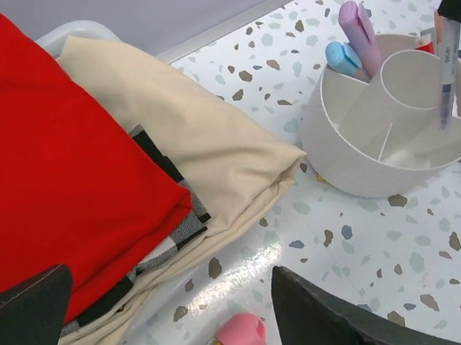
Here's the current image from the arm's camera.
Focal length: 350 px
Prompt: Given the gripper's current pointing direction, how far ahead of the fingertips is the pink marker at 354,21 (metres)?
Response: 0.239

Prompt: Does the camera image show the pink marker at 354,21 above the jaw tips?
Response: yes

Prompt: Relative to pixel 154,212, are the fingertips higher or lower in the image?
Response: lower

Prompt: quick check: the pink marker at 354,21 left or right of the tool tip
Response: right

